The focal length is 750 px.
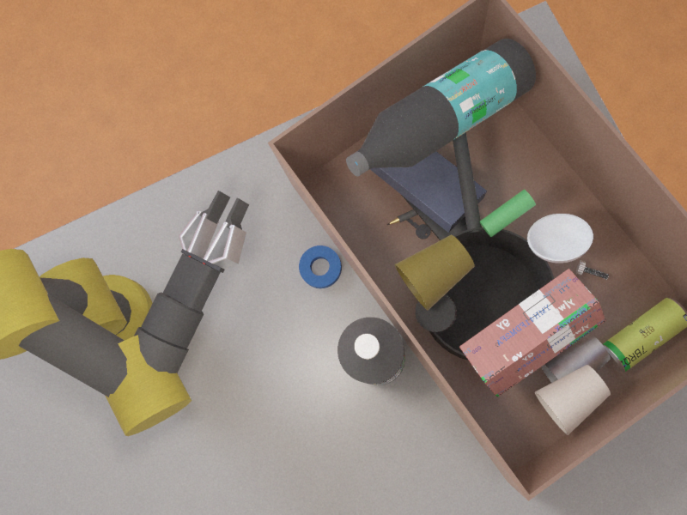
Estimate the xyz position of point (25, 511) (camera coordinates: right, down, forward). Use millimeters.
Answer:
(-524, 418, 1228)

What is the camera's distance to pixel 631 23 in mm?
2152

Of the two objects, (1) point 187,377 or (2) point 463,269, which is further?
(1) point 187,377

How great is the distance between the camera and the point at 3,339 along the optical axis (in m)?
0.926

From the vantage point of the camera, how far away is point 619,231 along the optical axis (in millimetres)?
1219

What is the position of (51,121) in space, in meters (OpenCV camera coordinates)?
(-0.885, -0.413, 2.264)

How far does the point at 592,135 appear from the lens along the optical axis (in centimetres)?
109.2

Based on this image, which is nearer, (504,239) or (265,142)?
(504,239)

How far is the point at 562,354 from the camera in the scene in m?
1.138

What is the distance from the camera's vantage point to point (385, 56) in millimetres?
2203

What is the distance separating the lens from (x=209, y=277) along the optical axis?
40.98 inches

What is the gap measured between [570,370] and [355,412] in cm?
34.4

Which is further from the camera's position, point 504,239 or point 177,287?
point 504,239

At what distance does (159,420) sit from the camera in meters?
1.063

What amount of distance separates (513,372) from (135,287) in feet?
2.071

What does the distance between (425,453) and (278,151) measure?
0.528m

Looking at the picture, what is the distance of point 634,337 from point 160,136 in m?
1.546

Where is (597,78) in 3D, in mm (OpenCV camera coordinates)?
(725, -511, 2131)

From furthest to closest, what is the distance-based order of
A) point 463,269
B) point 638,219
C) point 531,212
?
point 531,212 → point 638,219 → point 463,269

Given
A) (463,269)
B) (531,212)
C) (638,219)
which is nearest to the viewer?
(463,269)

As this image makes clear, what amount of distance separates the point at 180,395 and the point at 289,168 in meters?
0.351

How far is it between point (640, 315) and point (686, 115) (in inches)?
44.56

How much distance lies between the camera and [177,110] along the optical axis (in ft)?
7.325
